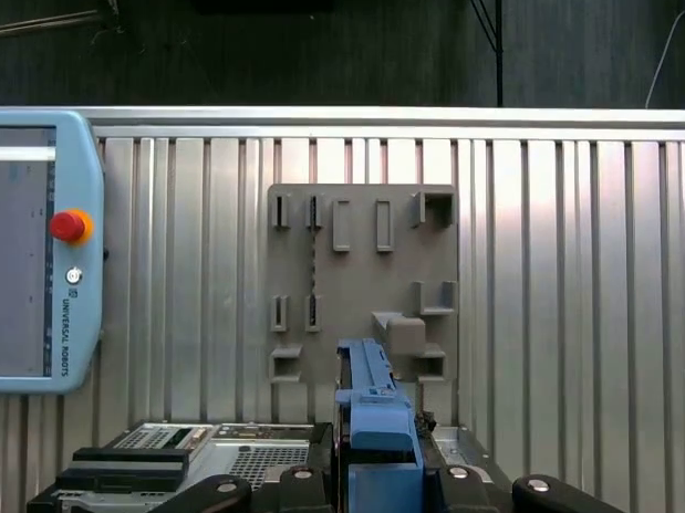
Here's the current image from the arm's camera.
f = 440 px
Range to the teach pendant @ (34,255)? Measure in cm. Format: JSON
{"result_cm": 44.9}

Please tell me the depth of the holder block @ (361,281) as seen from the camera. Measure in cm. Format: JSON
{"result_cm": 47.6}

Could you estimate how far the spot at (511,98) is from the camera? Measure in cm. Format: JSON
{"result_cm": 132.1}

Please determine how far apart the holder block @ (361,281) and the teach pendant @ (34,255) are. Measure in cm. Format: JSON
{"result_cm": 34.1}

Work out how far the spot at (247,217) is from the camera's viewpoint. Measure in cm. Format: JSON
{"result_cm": 48.5}

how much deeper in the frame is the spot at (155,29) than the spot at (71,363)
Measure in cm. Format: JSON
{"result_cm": 88.0}

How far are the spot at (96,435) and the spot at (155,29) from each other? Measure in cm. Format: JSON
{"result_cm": 126.1}

